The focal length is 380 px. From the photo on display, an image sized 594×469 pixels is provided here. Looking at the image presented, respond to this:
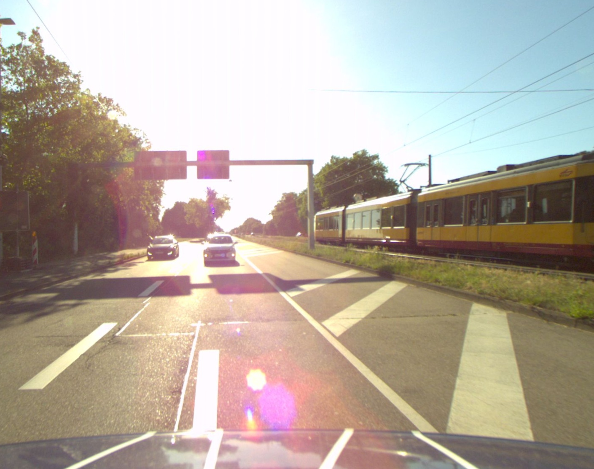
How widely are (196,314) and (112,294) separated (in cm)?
394

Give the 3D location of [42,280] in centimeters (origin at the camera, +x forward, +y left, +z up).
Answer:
(1219, 913, -163)

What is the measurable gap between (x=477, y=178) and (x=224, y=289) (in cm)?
1293

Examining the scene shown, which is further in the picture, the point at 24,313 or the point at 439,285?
the point at 439,285

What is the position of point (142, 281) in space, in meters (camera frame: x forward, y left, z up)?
(12.87, 5.58, -1.67)

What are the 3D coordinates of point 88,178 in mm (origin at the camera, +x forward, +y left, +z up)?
(25938, 15510, 4139)

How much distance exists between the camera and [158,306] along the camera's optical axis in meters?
8.50

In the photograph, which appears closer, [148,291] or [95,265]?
[148,291]

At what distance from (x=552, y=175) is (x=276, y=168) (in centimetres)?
1477

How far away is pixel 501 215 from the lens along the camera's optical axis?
66.2 feet

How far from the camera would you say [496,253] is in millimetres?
16971

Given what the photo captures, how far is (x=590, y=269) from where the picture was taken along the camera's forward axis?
45.1ft

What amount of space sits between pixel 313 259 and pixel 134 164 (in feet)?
43.0

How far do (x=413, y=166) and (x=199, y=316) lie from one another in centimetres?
2014

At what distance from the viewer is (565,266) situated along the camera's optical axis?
14.5 m

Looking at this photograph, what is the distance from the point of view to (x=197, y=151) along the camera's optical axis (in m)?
25.4

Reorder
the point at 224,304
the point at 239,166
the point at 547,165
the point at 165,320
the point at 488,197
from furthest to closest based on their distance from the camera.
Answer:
the point at 239,166 → the point at 488,197 → the point at 547,165 → the point at 224,304 → the point at 165,320

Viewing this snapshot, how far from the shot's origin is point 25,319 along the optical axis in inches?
275

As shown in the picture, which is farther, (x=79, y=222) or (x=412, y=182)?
(x=79, y=222)

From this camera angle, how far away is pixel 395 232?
25544 millimetres

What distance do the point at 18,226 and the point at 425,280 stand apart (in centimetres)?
1473

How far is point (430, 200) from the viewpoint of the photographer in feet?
71.6

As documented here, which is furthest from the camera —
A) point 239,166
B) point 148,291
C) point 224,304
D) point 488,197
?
point 239,166
